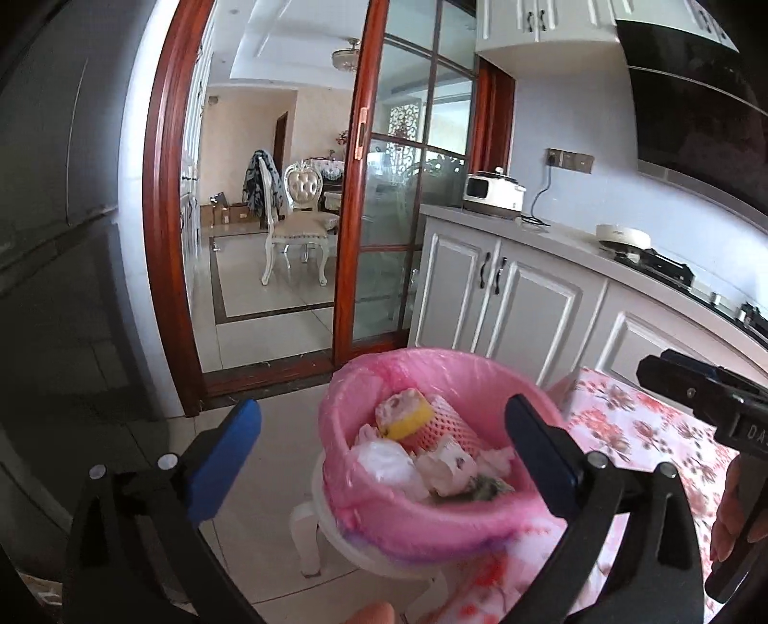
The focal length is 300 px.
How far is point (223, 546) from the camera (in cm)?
53.8
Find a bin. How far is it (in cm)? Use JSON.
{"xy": [447, 523], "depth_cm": 16.7}
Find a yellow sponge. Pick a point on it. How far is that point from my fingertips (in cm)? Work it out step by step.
Where the fingertips would meet: pixel (382, 393), depth ≈ 13.1 cm
Yellow sponge: pixel (401, 418), depth ≈ 32.0 cm
Forward = object depth − fingertip depth = 32.0 − 13.1 = 18.9 cm
Right of the fingertips ≈ 2.1 cm
Down from the fingertips ≈ 8.0 cm
Straight-line distance = √(forward² + right² + down²) = √(18.9² + 2.1² + 8.0²) = 20.6 cm
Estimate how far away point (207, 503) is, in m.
0.063
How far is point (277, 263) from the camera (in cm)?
284.6
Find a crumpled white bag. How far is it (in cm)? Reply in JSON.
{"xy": [387, 461], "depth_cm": 24.0}
